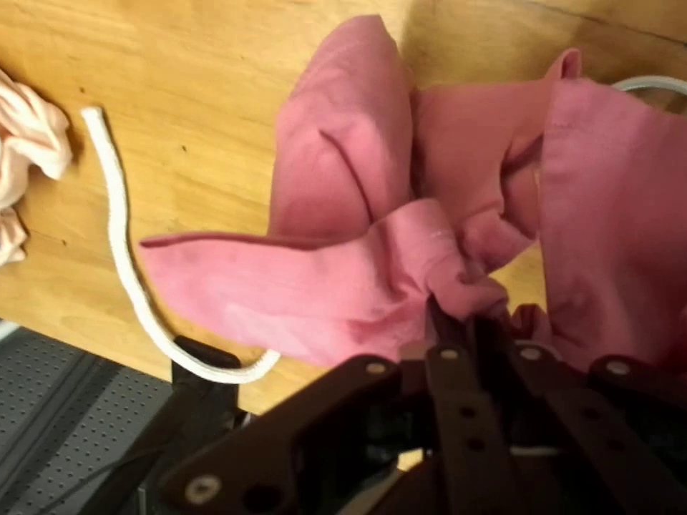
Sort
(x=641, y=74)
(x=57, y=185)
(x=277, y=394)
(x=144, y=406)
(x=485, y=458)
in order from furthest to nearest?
1. (x=144, y=406)
2. (x=277, y=394)
3. (x=57, y=185)
4. (x=641, y=74)
5. (x=485, y=458)

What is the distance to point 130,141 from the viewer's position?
17.47 inches

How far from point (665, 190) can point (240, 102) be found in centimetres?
30.7

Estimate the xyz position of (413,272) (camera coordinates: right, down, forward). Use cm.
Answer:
(2.2, 0.5, 16.4)

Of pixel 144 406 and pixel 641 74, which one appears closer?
pixel 641 74

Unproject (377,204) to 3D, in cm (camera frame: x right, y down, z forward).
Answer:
(1.1, -1.8, 17.4)

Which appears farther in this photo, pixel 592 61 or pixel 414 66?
pixel 414 66

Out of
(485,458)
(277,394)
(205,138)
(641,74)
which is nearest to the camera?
(485,458)

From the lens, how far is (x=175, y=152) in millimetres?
435

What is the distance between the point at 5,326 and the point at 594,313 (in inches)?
51.98

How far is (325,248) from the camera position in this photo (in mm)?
161

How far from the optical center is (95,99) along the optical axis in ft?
1.417

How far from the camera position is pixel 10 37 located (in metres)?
0.427

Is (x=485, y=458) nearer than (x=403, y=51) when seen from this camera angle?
Yes

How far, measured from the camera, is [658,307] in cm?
15.9

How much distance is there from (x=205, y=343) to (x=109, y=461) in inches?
29.81

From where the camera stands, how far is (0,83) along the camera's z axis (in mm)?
424

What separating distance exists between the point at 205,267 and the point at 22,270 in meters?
0.506

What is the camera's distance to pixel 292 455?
9.2 cm

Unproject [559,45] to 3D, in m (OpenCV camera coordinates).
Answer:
(0.128, -0.126, 0.307)

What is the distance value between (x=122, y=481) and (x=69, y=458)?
2.665 ft

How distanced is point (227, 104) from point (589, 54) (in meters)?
0.249

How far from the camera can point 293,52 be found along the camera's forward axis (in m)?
0.361
